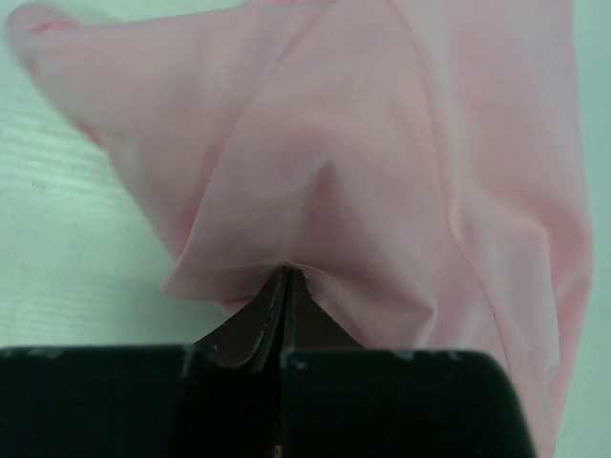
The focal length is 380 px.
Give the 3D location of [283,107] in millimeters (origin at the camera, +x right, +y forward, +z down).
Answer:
(-7, 134, -45)

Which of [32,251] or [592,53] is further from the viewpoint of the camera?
[592,53]

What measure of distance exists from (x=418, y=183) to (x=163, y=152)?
100 mm

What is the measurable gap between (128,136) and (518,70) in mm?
163

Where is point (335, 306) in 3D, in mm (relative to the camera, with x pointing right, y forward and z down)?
(14, 160, 31)

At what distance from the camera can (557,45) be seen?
0.555ft

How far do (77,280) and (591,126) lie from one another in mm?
250

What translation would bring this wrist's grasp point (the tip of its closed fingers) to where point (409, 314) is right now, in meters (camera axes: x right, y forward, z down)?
(0.051, 0.015, 0.018)

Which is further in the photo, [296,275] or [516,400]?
[296,275]

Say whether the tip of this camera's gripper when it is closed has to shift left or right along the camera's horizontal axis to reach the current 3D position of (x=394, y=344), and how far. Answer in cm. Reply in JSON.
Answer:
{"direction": "right", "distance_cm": 4.5}

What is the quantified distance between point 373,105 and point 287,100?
0.111 feet

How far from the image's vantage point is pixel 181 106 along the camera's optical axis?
128 millimetres

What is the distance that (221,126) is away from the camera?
0.435 ft

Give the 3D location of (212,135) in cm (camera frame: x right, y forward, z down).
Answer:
(-3.2, 13.2, -3.4)

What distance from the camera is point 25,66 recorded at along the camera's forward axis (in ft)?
0.38

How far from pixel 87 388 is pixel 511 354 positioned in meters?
0.20

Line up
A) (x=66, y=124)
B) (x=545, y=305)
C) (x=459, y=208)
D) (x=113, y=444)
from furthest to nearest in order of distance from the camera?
1. (x=545, y=305)
2. (x=459, y=208)
3. (x=66, y=124)
4. (x=113, y=444)

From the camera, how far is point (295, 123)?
0.14 meters

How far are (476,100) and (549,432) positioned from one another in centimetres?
18.4

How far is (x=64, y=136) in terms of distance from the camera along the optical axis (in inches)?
4.89

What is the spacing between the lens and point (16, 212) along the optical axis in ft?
0.40

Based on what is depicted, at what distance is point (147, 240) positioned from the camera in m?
0.14

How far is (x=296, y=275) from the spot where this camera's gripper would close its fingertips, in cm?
1.7

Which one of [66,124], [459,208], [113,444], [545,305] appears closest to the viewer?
[113,444]

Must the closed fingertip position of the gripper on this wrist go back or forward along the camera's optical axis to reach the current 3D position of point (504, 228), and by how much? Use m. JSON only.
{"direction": "forward", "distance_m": 0.023}

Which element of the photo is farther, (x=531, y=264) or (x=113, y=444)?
(x=531, y=264)

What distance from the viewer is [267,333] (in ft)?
0.27
